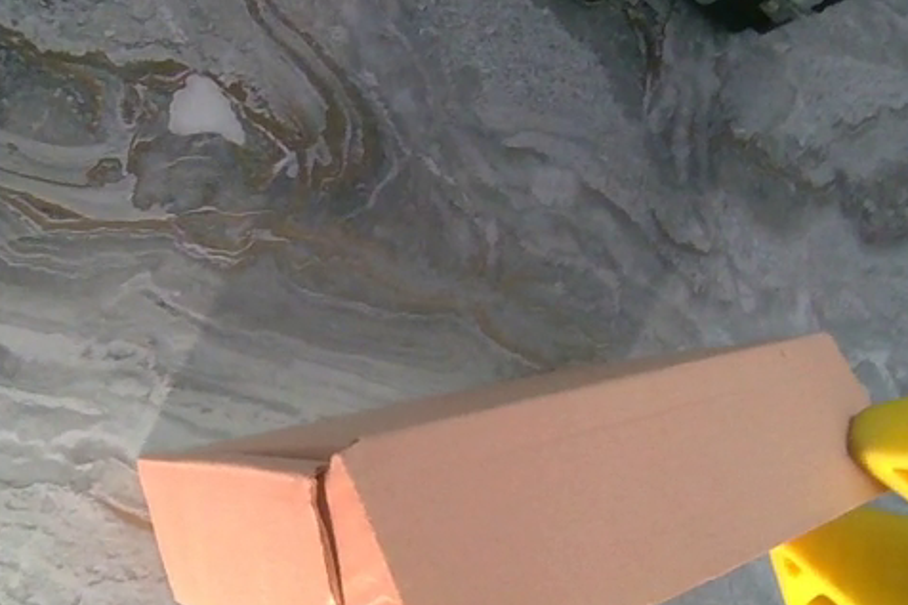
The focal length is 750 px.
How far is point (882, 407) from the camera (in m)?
0.175
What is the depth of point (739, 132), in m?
0.339
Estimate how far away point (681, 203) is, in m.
0.317
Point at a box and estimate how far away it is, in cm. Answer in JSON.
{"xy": [407, 552], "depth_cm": 10.3}
